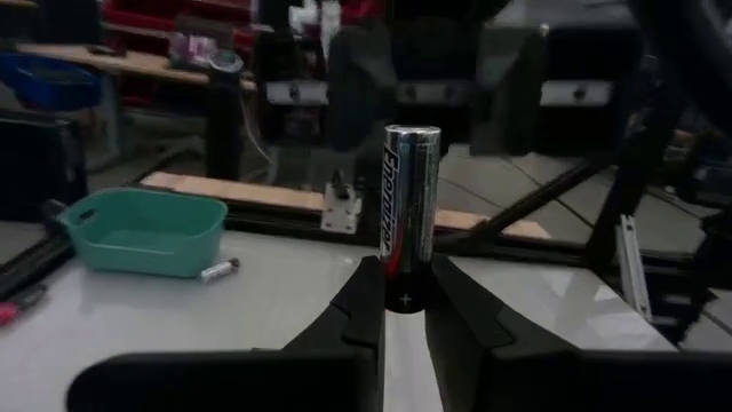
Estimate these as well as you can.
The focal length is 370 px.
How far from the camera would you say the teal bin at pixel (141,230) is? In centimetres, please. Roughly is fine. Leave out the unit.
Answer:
47
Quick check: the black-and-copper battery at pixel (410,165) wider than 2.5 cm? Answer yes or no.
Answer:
no
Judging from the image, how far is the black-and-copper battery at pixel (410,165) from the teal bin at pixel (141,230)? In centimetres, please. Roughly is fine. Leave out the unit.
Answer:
49
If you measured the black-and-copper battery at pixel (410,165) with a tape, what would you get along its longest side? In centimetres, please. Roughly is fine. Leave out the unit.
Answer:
5
